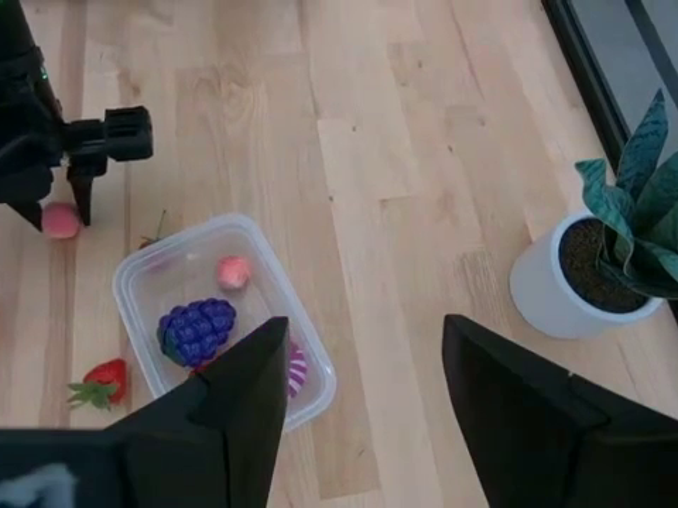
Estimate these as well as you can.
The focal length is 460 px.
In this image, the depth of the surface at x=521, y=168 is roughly 0.477 m.
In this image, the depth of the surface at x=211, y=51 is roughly 0.491 m.
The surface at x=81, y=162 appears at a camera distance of 0.345 m.
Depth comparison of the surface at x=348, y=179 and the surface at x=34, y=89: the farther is the surface at x=348, y=179.
